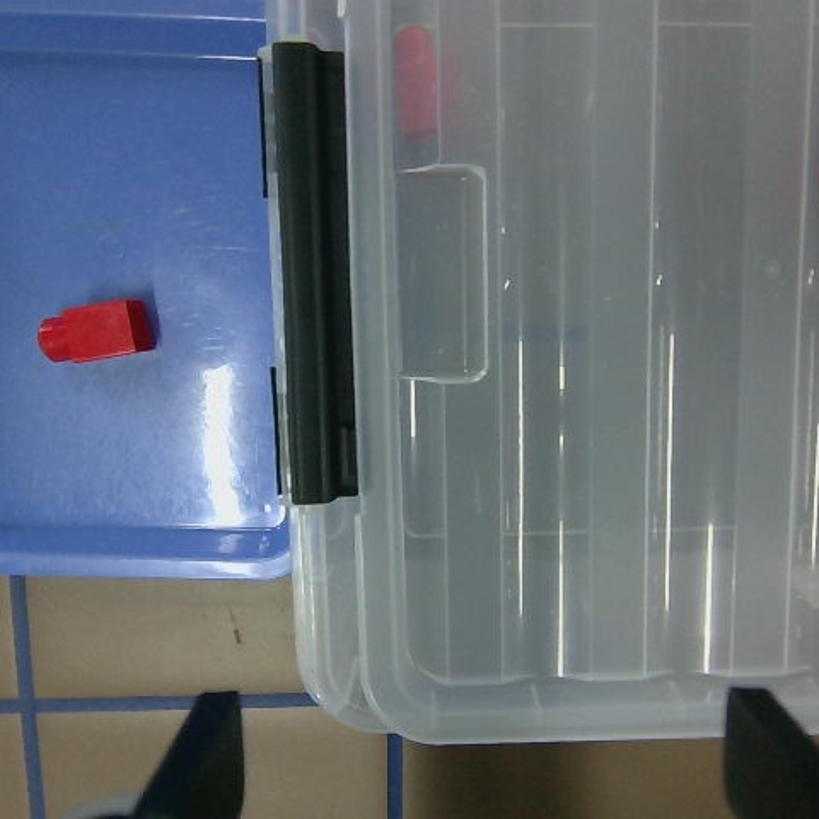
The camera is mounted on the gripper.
To get to the blue tray at (69,145), must the black latch strip move right or left in the picture?
=> Left.
The blue tray at (69,145) is fixed. To meet it, should the black latch strip go farther from the camera or closer to the camera? Reply with one of those two words.
=> Farther.
Fingers open to 0.045 m. Is the black latch strip too wide for them?
=> Nope.
